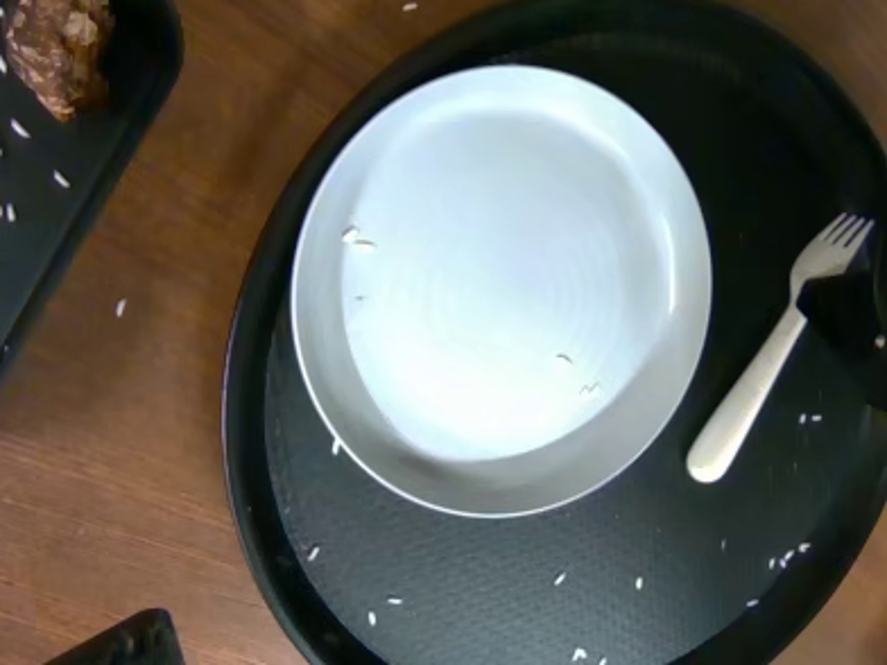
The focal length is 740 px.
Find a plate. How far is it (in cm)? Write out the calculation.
Position in the image: (501, 272)
Opposite edges: (501, 66), (501, 516)
Span in the image = 516 − 66 = 450 px
Real span ≈ 19.4 cm
Distance from the camera = focal length × real span / span in the image = 740 × 19.4 / 450 = 31.9 cm
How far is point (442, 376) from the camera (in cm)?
32.0
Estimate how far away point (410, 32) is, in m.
0.29
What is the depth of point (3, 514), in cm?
26.7
